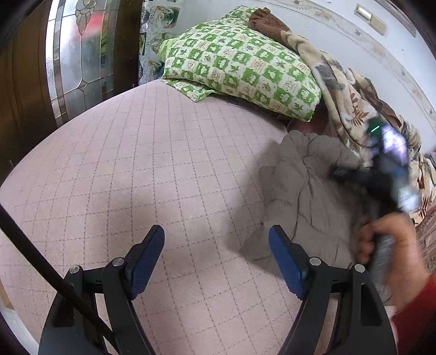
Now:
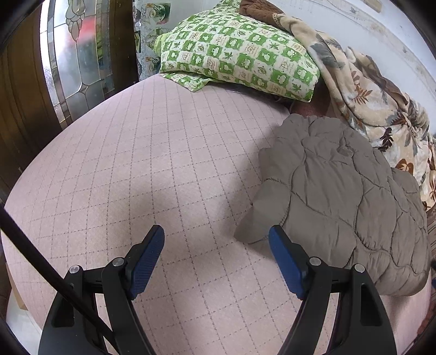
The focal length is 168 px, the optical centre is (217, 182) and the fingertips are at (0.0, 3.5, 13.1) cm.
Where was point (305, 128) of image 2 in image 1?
[305, 146]
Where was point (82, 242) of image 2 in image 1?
[79, 251]
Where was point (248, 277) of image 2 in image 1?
[250, 291]
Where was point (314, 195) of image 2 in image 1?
[318, 215]
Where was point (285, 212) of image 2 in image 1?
[292, 231]
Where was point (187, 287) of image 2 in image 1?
[193, 301]
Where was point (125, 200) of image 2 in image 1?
[126, 210]
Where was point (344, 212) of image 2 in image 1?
[343, 231]
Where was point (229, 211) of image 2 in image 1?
[232, 227]
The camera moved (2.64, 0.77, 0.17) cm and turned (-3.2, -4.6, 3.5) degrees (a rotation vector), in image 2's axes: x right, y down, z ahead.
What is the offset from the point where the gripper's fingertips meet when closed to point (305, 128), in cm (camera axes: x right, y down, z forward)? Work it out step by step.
Match in image 1: (305, 146)
Lens distortion: too large to triangulate
Depth by eye: about 27.8 cm
Right of the camera: about 16.9 cm
Down from the camera: about -10.5 cm
From the fingertips = (right, down, depth) - fingertips = (16.9, -10.5, 27.8) - (0.0, 3.5, 13.1) = (16.9, -14.0, 14.7) cm
Between the fingers? no
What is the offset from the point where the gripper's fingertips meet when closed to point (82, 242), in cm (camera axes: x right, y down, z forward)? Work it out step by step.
Match in image 1: (79, 251)
Lens distortion: too large to triangulate
Depth by eye: about 15.8 cm
Right of the camera: about -17.9 cm
Down from the camera: about 7.9 cm
From the fingertips = (right, down, depth) - fingertips = (-17.9, 7.9, 15.8) - (0.0, 3.5, 13.1) = (-17.9, 4.4, 2.7) cm
Between the fingers? no
